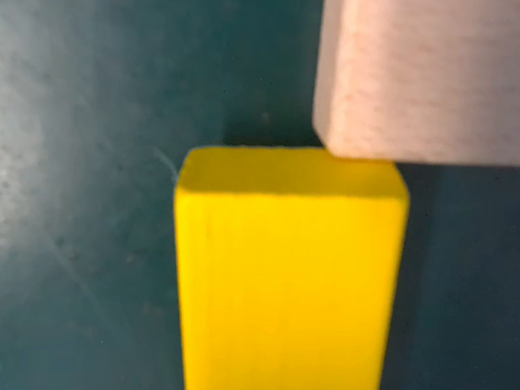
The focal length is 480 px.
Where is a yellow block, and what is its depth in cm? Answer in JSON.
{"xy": [290, 221], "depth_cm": 6.3}
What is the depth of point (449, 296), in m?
0.093
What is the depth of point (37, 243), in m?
0.085
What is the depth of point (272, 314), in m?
0.068
